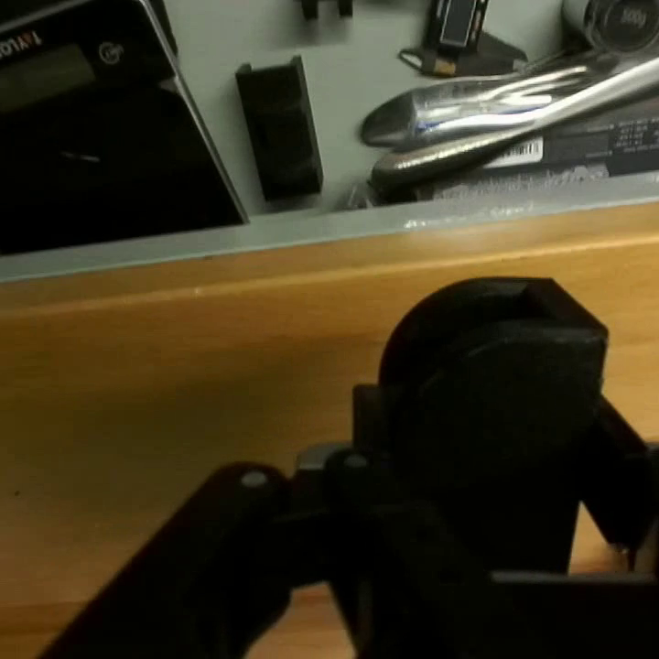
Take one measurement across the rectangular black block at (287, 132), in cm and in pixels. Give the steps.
Physical span ≈ 3.9 cm
Edges: (250, 139), (314, 127)
Span in pixels = √((314 − 250)² + (139 − 127)²) = 65 px
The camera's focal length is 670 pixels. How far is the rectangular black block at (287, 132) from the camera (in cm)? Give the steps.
Depth = focal length × physical span ÷ span in pixels = 670 × 3.9 ÷ 65 = 40.2 cm
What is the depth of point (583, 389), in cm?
14.3
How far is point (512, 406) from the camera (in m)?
0.143
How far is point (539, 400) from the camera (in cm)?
14.3
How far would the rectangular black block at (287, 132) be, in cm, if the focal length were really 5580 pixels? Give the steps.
Depth = focal length × physical span ÷ span in pixels = 5580 × 3.9 ÷ 65 = 334.8 cm
